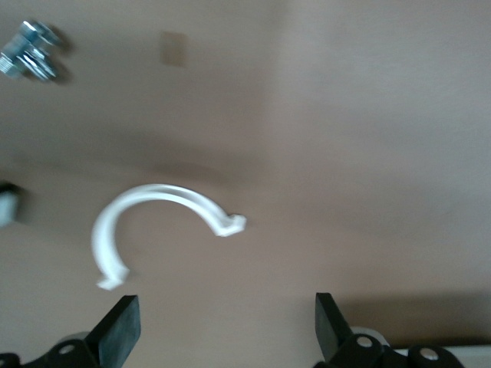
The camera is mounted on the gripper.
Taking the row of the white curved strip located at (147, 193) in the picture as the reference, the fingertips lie below it.
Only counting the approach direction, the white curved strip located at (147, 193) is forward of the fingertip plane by 172 millimeters.
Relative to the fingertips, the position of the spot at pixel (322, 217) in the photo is higher.
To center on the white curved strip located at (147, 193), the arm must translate left.
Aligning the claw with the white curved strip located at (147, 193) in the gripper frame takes 102 millimeters left and 40 millimeters up.
